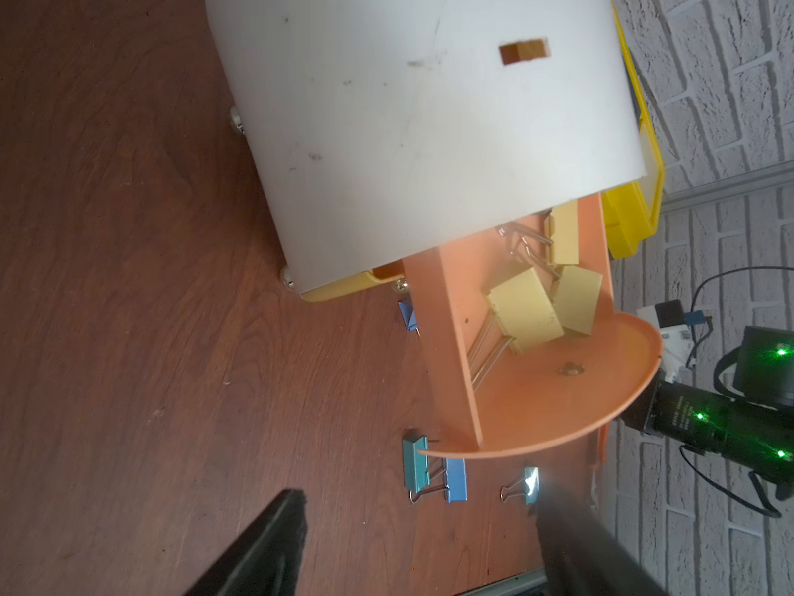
Question: hmm, the binder clip at (453,473)... left of my hand or right?
Answer: right

Question: what's the forward distance to the binder clip at (453,473) from the fingertips along the gripper's axis
In cm, please. Leave out the unit.
Answer: 21.5

